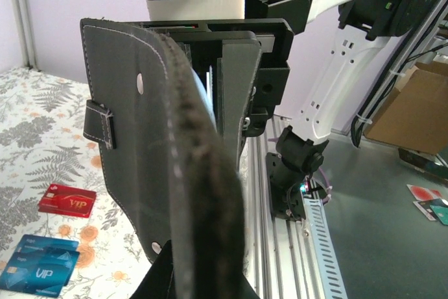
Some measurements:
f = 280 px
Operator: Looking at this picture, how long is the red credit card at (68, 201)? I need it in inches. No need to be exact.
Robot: Somewhere around 3 inches.
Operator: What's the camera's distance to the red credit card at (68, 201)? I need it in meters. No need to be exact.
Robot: It's about 0.49 meters away.
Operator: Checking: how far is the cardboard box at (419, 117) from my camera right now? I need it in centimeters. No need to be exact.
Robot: Looks like 80 centimeters.
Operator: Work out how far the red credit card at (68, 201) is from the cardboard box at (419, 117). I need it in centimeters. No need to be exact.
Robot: About 94 centimeters.
